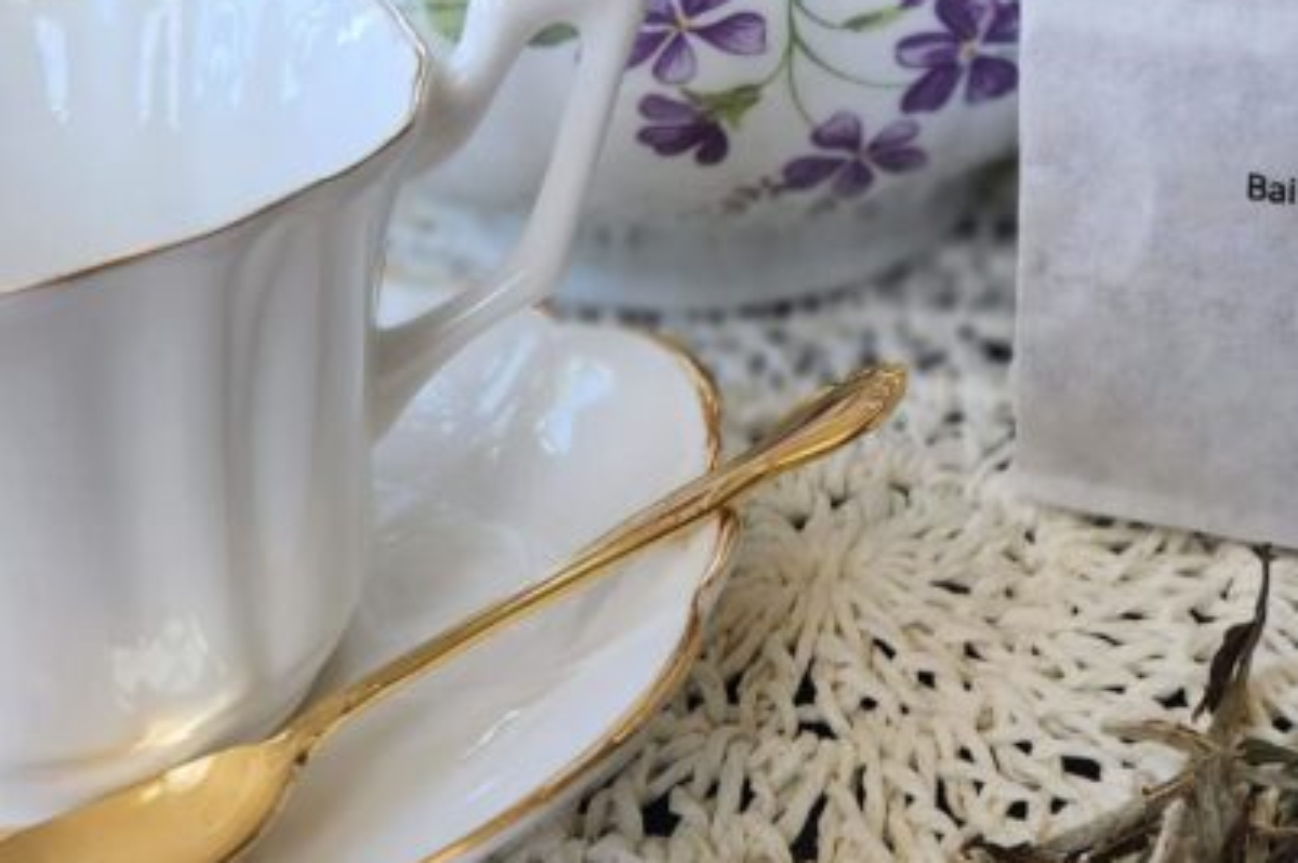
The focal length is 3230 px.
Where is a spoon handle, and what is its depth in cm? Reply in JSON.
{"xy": [634, 533], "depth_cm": 33.9}
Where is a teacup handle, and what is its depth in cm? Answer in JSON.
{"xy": [566, 170], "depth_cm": 36.3}
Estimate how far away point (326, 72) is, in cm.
34.7
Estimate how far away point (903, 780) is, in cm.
33.3
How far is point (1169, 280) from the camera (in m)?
0.368
